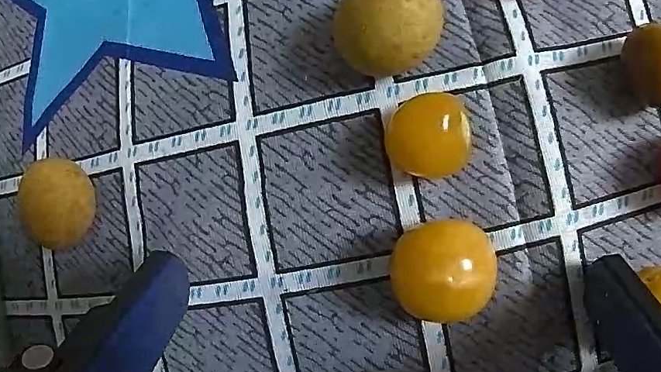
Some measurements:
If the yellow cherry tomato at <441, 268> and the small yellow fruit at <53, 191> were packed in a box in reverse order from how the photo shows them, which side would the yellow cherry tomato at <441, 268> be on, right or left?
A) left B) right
A
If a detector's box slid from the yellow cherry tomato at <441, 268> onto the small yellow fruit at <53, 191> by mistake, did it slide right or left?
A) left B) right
A
